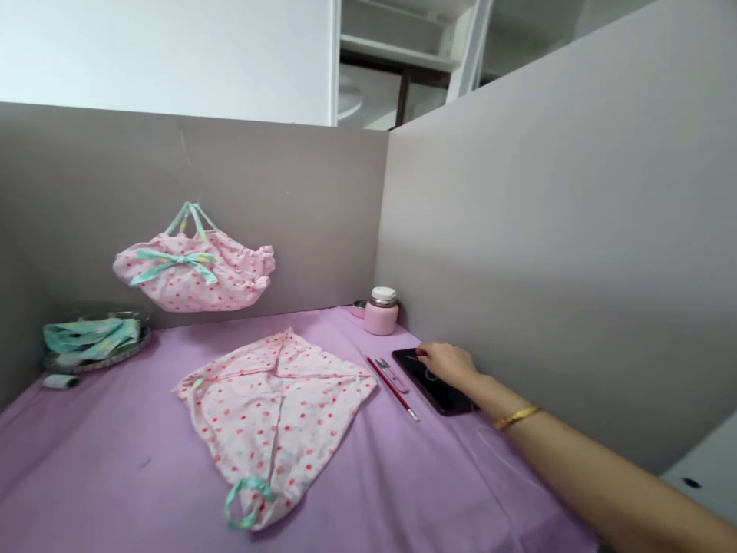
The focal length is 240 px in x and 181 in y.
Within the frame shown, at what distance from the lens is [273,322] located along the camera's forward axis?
24.64 inches

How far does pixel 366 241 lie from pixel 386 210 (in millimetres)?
117

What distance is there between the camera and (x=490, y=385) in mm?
374

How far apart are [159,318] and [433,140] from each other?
82.9cm

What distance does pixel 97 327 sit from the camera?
1.267 feet

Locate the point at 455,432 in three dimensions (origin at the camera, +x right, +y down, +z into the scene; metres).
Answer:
(0.123, 0.304, 0.384)

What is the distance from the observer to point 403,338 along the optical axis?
2.022ft

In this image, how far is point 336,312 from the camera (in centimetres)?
70.5

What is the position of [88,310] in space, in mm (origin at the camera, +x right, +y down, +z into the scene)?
(-656, 107, 438)

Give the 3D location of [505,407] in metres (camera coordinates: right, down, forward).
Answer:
(0.164, 0.215, 0.337)

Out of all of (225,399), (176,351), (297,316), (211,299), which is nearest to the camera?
(225,399)

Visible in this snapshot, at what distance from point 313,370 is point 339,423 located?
12.3cm

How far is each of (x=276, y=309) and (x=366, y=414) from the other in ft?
1.34

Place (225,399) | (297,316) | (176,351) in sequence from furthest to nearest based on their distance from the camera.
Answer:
(297,316), (176,351), (225,399)

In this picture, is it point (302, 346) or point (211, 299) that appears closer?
point (211, 299)

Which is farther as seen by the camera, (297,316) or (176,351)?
(297,316)

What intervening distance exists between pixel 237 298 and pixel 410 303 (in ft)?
1.38

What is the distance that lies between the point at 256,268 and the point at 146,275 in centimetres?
20.4

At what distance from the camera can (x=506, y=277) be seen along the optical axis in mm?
545

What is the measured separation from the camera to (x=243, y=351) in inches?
18.80

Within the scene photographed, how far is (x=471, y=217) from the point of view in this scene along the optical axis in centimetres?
55.9

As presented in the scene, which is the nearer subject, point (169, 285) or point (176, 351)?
point (169, 285)

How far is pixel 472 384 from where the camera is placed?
37.5 cm
